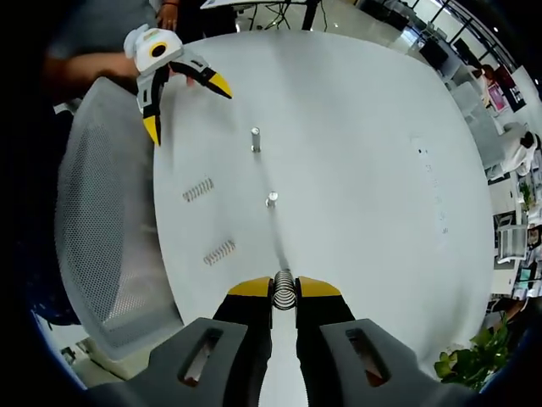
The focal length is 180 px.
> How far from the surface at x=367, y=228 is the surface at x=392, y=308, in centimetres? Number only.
18.3
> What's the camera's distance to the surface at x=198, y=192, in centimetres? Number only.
26.4
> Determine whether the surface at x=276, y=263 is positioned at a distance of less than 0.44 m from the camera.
Yes
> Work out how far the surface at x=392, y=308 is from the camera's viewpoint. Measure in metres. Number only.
0.254
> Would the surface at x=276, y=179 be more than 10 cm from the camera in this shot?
Yes
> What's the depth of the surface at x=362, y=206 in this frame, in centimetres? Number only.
28.5
